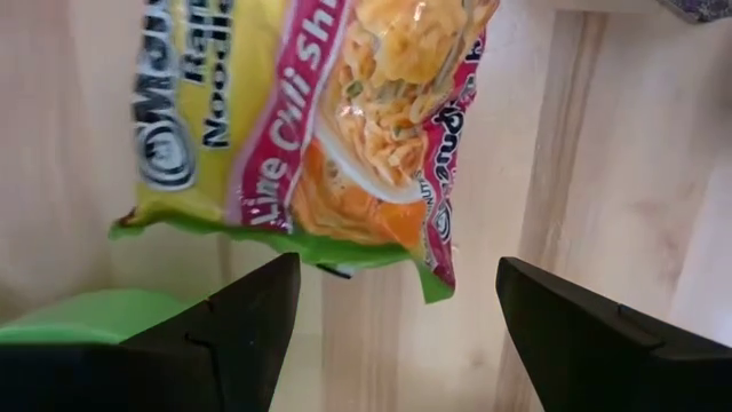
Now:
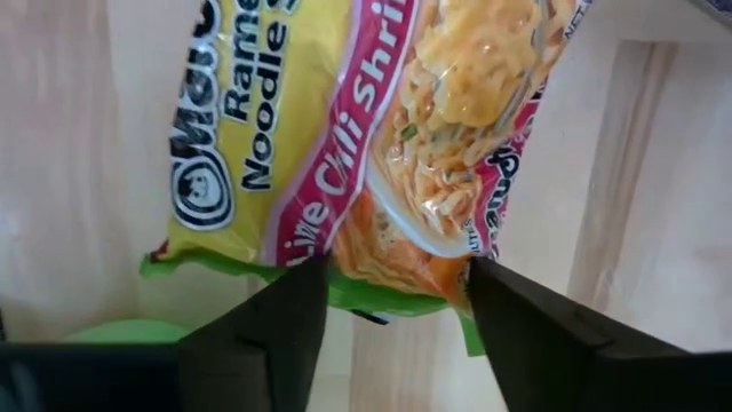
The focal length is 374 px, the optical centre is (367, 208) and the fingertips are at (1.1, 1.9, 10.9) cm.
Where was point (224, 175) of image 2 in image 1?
[186, 137]
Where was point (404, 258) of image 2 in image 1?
[356, 205]
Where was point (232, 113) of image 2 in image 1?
[189, 76]
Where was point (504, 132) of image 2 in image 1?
[444, 88]
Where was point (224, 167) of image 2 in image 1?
[185, 129]
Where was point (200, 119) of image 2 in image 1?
[159, 84]
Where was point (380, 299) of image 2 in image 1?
[343, 252]
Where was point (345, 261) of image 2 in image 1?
[305, 215]
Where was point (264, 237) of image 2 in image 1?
[228, 195]
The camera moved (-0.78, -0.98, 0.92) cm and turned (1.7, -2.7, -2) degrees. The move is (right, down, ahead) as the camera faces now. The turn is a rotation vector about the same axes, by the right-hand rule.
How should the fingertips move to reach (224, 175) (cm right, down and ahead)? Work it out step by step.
Match in image 1: (186, 137)
Lens distortion: small
With the camera's turn undone = (186, 137) rotated by (-1.7, 2.7, 2) degrees = (210, 144)
Parallax in y = 144 − 175 = -31 px
Pixels from centre = 144 − 208 = -64 px
Depth = (focal length × move down − pixels from centre × move ahead) / parallax = (374 × (-0.98) − (-64) × 0.92) / (-31) = (-366.52 − (-58.88)) / (-31) = -307.64 / (-31) = 9.9 cm
Right of the camera = (x − centre x) × depth / focal length = (224 − 367) × 9.9 / 374 = -3.8 cm
Down from the camera = (y − centre y) × depth / focal length = (175 − 208) × 9.9 / 374 = -0.9 cm
Offset = (right, down, depth) − fingertips = (-3.8, -0.9, 9.9) − (1.1, 1.9, 10.9) = (-4.9, -2.8, -1.0) cm
Between the fingers? no
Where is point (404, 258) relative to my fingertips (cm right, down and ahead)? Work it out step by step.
Match in image 1: (356, 205)
Lens distortion: small
With the camera's turn undone = (356, 205) rotated by (-1.7, 2.7, 2) degrees = (374, 216)
Parallax in y = 216 − 258 = -42 px
Pixels from centre = 216 − 208 = 8 px
Depth = (focal length × move down − pixels from centre × move ahead) / parallax = (374 × (-0.98) − 8 × 0.92) / (-42) = (-366.52 − 7.36) / (-42) = -373.88 / (-42) = 8.9 cm
Right of the camera = (x − centre x) × depth / focal length = (404 − 367) × 8.9 / 374 = 0.9 cm
Down from the camera = (y − centre y) × depth / focal length = (258 − 208) × 8.9 / 374 = 1.2 cm
Offset = (right, down, depth) − fingertips = (0.9, 1.2, 8.9) − (1.1, 1.9, 10.9) = (-0.2, -0.7, -2.0) cm
Between the fingers? maybe
